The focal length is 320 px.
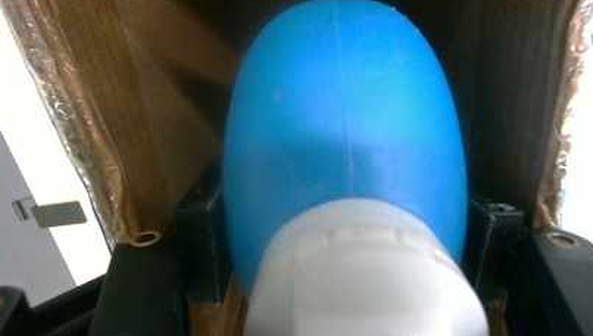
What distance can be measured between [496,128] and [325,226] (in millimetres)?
61

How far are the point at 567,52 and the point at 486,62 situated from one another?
0.094 ft

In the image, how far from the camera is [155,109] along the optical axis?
8.9 centimetres

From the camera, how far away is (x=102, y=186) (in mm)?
66

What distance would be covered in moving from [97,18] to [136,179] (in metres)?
0.036

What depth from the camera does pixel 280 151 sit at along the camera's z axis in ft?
0.230

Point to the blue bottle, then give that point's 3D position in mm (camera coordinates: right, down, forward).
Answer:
[345, 128], at (10, -8, 67)

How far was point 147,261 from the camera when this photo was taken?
63 millimetres

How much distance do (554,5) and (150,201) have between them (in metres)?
0.092

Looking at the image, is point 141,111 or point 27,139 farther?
point 27,139

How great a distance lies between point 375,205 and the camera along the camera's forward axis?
0.208 ft

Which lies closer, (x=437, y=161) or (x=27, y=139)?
(x=437, y=161)

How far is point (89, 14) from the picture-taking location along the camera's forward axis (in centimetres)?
6.6

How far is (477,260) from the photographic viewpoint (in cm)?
7.6

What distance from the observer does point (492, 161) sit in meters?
0.077

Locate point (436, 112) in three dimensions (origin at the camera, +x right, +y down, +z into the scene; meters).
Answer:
(0.032, -0.013, 0.073)

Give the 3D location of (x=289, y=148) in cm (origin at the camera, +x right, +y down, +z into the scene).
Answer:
(-0.2, -0.4, 6.9)
